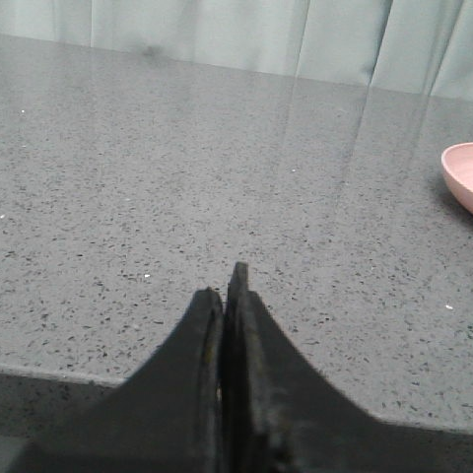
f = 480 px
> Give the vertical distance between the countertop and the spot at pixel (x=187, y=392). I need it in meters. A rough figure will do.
about 0.09 meters
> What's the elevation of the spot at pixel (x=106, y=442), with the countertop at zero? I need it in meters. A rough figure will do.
about 0.10 meters
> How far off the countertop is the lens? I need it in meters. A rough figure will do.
about 0.15 meters
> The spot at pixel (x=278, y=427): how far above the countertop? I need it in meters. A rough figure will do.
about 0.10 meters
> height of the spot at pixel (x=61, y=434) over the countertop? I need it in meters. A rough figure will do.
about 0.09 meters
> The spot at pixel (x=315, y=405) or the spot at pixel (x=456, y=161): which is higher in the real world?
the spot at pixel (x=315, y=405)
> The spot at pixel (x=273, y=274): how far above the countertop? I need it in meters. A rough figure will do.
about 0.00 meters
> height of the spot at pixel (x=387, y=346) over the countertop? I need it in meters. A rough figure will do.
about 0.00 meters
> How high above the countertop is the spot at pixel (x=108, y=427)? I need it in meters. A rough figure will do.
about 0.09 meters
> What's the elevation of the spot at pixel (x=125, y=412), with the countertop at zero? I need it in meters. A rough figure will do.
about 0.09 meters
